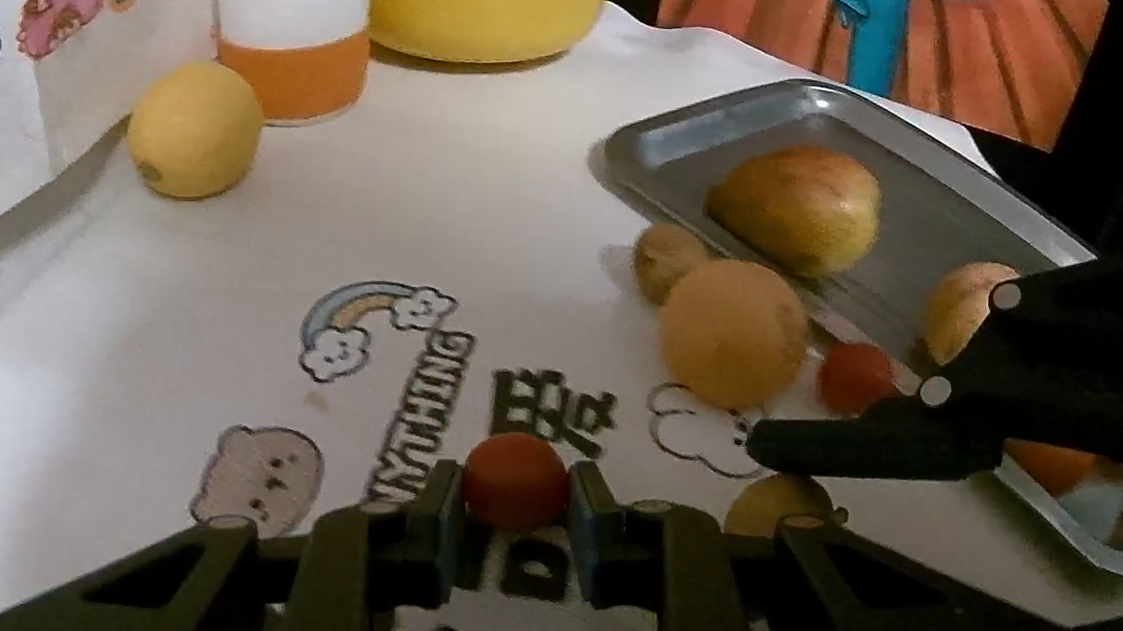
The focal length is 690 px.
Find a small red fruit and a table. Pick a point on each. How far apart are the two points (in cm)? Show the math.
Small red fruit: pixel (513, 480), depth ≈ 15.2 cm
Table: pixel (229, 317), depth ≈ 21.4 cm
Gap in the image plane ≈ 10.0 cm
Depth gap = 21.4 - 15.2 = 6.2 cm
Total distance = √(gap in the image plane² + depth gap²) = √(10.0² + 6.2²) = 11.8 cm
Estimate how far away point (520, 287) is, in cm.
24.4
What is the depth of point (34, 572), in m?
0.132
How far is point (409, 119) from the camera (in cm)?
34.1
